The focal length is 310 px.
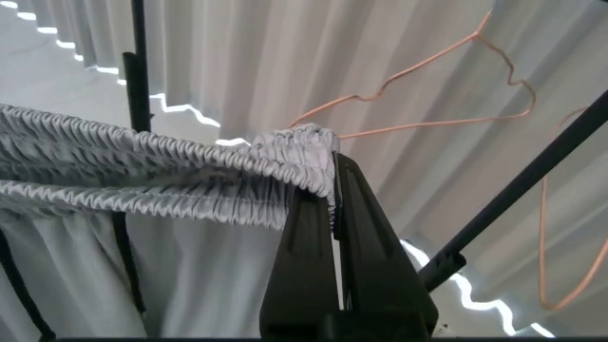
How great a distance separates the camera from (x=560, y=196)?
936mm

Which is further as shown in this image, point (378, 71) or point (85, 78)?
point (85, 78)

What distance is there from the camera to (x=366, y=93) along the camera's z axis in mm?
1129

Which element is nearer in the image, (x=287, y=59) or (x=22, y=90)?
(x=287, y=59)

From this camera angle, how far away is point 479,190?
107.3 centimetres

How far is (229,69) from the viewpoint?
1.366m

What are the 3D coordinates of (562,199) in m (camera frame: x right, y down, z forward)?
(0.826, 0.089, 0.937)

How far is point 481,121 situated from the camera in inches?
36.63

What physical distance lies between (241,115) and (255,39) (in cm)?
38.7

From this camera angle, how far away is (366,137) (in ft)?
3.983

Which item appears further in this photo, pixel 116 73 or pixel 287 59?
pixel 116 73

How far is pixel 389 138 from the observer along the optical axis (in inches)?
45.87

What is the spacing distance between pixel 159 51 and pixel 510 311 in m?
2.011

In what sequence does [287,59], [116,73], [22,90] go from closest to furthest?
[287,59] < [22,90] < [116,73]

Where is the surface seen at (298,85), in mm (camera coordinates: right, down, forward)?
(-8, -354, 1269)

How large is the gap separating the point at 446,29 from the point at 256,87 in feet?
2.696

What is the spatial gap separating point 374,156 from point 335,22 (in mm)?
527

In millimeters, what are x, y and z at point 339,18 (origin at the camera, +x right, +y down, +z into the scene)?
(134, -523, 1036)

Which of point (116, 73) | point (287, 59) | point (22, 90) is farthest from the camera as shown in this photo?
point (116, 73)

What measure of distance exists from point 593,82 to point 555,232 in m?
0.505

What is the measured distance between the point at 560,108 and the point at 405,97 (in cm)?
43.1

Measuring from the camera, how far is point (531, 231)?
104.3cm

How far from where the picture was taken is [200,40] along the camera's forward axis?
1.411 metres
